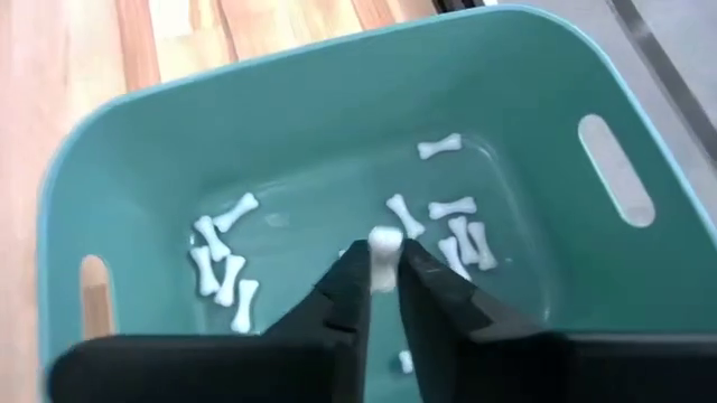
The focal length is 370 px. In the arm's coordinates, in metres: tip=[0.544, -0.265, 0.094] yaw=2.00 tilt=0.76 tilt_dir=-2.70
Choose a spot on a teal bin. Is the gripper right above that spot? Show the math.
Teal bin: pixel (295, 127)
Going straight down, the gripper lands at: (378, 298)
Offset right in the image ~ -0.039 m
Offset up in the image ~ 0.071 m
Image right, in the arm's axes = (cos(yaw), sin(yaw)) = (cos(2.00), sin(2.00)) = (-0.416, 0.909)
Image up, in the arm's axes = (-sin(yaw), cos(yaw)) = (-0.909, -0.416)
Move = offset right * image right + offset up * image up = -0.039 * (-0.416, 0.909) + 0.071 * (-0.909, -0.416) = (-0.048, -0.065) m
Goal = tip + move = (0.544, -0.265) + (-0.048, -0.065) = (0.496, -0.330) m
Length of the move = sqrt((-0.048)**2 + (-0.065)**2) = 0.081 m
Lined up (within 0.02 m)? 0.081 >= 0.02, so no
